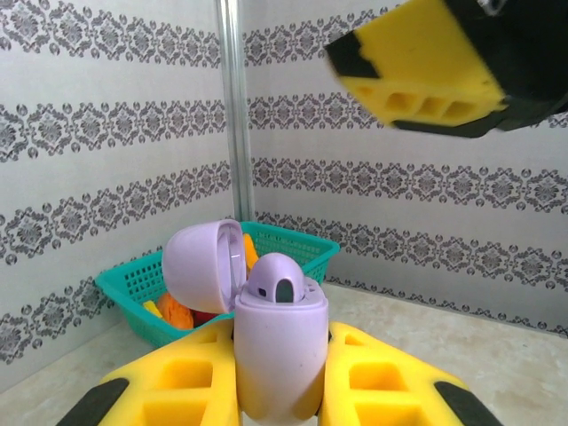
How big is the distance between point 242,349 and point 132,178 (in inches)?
23.62

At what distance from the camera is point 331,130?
704 mm

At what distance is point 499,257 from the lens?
0.608 metres

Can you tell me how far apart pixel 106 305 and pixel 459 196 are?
2.106ft

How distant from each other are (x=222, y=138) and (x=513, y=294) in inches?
25.73

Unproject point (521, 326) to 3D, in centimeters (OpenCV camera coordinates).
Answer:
(43.6, 19.7, 61.8)

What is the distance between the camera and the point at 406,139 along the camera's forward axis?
634 millimetres

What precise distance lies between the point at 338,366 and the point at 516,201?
24.86 inches

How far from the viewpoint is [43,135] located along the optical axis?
0.479 metres

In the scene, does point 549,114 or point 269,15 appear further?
point 269,15

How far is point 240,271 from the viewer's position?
0.089 metres

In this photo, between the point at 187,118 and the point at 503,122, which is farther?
the point at 187,118

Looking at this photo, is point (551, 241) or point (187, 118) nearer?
point (551, 241)

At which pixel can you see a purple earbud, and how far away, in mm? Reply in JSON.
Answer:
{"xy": [276, 282], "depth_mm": 69}

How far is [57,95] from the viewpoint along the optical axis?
48.9 cm

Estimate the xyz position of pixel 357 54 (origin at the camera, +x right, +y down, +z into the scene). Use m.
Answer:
(0.029, -0.058, 0.126)

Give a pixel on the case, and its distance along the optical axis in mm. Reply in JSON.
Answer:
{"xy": [280, 347], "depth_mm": 66}

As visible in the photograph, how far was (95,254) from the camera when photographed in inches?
22.24

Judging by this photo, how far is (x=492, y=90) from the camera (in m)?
0.122
